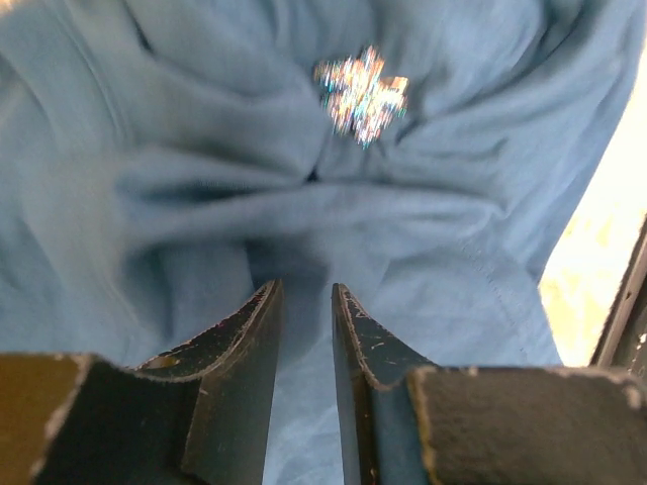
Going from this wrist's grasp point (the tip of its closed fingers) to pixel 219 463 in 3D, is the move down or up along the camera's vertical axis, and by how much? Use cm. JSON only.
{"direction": "down", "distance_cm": 2.2}

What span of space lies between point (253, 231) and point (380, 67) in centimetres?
7.9

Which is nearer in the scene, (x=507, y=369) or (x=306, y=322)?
(x=507, y=369)

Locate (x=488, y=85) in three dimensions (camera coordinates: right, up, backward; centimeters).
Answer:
(6.2, 6.0, -14.7)

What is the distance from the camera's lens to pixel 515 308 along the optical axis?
20.3 cm

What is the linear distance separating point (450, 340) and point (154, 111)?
16.6 cm

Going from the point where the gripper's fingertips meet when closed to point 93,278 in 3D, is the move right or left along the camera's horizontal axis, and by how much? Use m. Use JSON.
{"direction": "left", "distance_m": 0.062}

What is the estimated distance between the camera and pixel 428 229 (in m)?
0.172

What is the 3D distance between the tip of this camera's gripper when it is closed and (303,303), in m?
0.009

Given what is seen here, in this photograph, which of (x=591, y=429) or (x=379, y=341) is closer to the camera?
(x=591, y=429)

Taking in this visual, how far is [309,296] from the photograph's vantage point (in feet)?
0.513

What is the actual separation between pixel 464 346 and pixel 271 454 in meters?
0.108

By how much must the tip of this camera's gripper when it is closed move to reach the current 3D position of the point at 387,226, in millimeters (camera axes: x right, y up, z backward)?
(33, 25, -13)

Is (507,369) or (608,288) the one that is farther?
(608,288)

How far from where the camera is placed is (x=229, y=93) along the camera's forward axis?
11.7 centimetres

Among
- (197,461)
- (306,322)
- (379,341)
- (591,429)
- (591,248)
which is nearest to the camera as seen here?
(591,429)

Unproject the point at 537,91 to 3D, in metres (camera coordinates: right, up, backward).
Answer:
(0.080, 0.057, -0.146)

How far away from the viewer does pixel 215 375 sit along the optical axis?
2.56 inches

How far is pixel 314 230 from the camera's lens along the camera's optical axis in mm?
141

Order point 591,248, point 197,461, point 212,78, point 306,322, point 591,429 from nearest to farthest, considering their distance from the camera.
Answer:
1. point 591,429
2. point 197,461
3. point 212,78
4. point 306,322
5. point 591,248

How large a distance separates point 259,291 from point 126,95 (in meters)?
0.072

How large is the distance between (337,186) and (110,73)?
0.263 ft

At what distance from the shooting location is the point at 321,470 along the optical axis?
0.626ft

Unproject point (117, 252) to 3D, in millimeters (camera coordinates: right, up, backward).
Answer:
(-57, -2, -110)

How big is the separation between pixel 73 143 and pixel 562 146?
190 millimetres

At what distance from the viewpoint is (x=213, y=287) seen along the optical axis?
13.0 centimetres

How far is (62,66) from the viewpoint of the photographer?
0.395 ft
